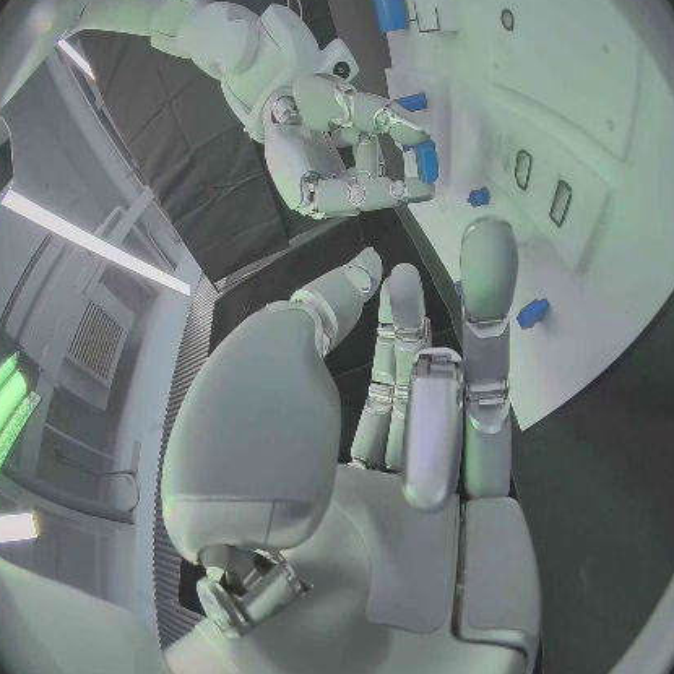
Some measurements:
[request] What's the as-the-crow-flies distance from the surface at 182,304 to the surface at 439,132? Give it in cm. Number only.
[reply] 229.1
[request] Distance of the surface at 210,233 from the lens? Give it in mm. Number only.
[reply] 1133
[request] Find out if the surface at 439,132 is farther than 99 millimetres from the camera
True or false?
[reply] true
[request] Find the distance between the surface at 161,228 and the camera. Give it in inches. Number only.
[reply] 81.5
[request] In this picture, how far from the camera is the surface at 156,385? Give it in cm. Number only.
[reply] 158.9
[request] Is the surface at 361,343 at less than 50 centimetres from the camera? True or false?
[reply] false
